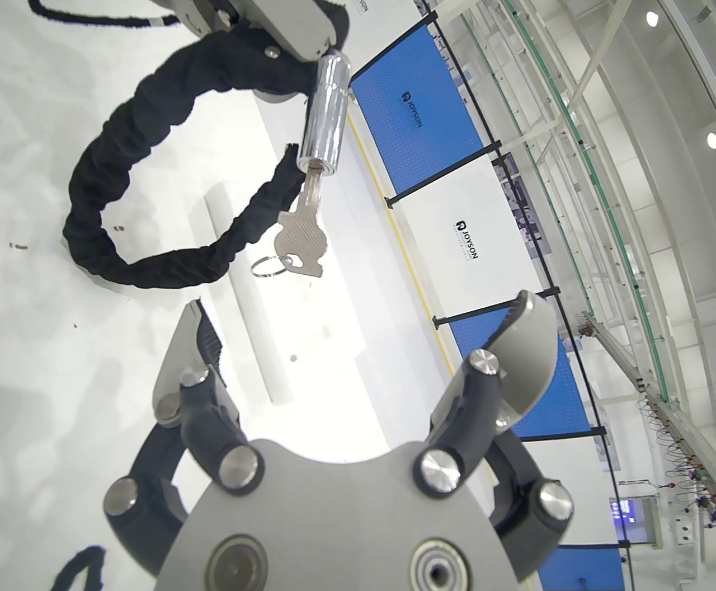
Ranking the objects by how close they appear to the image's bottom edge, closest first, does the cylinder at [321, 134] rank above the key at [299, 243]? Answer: No.
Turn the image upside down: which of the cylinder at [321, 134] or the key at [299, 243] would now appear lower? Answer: The cylinder.
